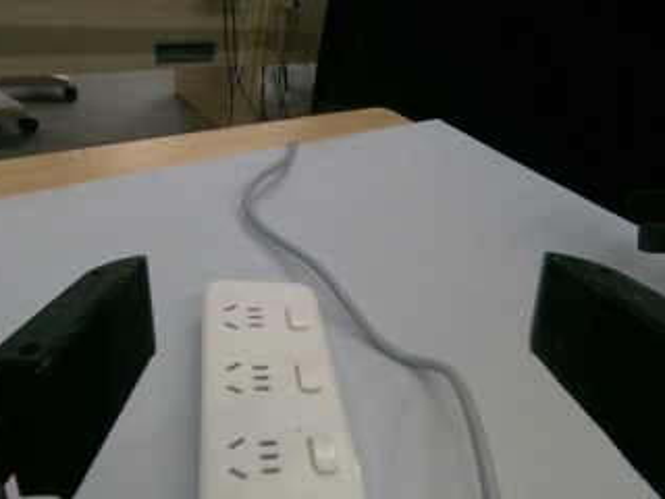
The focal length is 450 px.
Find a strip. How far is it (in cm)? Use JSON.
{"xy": [273, 406], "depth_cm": 22.1}
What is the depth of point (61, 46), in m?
1.277
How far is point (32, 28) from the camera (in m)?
1.209
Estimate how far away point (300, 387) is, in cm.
23.2
